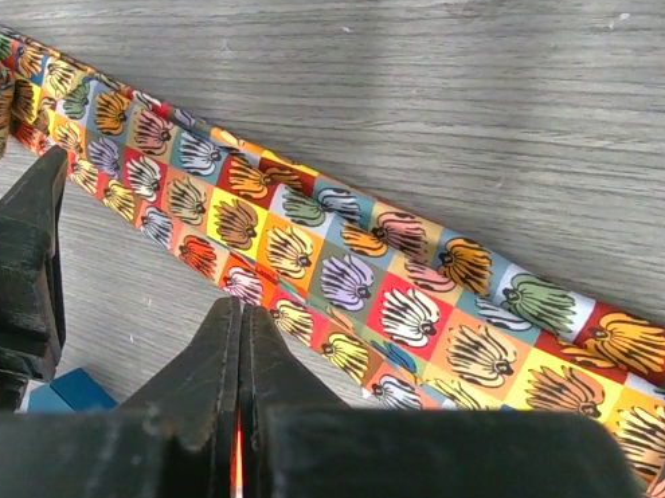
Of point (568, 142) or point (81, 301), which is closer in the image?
point (568, 142)

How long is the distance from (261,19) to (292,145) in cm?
4.4

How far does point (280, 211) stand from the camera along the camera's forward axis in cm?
19.5

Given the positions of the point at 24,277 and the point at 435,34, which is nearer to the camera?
the point at 24,277

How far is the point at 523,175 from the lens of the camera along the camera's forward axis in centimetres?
17.1

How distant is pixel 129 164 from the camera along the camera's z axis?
21.9 centimetres

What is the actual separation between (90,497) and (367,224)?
0.163 m

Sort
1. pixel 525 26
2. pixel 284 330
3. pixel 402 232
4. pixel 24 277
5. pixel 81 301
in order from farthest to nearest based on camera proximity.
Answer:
pixel 81 301
pixel 284 330
pixel 402 232
pixel 525 26
pixel 24 277

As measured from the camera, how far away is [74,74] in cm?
22.6

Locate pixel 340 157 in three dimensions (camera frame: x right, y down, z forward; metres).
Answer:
(0.002, -0.030, 0.193)

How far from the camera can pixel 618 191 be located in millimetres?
162

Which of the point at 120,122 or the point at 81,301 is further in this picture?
the point at 81,301

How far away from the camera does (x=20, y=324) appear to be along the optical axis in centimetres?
14.3

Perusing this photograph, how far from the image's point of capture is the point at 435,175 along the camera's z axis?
18.1 cm

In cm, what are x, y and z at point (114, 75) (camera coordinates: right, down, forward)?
(-8.9, -7.1, 22.8)

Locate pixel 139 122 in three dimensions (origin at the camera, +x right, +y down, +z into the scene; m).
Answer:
(-0.074, -0.048, 0.213)

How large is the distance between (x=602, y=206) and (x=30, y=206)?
0.523 feet

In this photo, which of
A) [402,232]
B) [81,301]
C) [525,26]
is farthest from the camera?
[81,301]

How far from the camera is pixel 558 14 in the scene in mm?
159

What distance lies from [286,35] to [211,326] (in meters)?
0.114

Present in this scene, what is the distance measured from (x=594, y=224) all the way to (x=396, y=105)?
2.54 inches

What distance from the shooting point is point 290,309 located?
20.8 cm

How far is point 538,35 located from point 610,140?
1.31 inches
